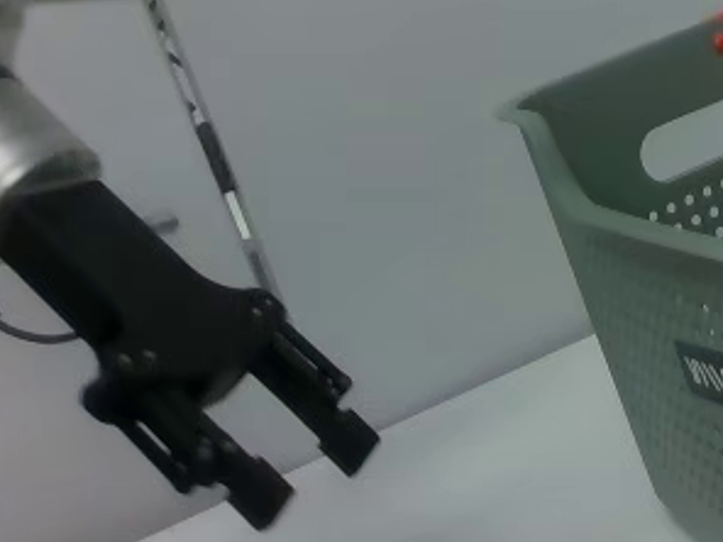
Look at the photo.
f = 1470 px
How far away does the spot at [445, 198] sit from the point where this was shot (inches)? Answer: 36.1in
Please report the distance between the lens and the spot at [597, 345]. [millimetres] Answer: 915mm
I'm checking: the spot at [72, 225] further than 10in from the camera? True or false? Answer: True
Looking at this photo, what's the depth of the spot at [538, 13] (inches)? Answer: 35.6in
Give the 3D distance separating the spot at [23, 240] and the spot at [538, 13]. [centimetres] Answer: 43.7cm
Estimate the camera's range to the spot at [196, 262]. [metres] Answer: 0.896m
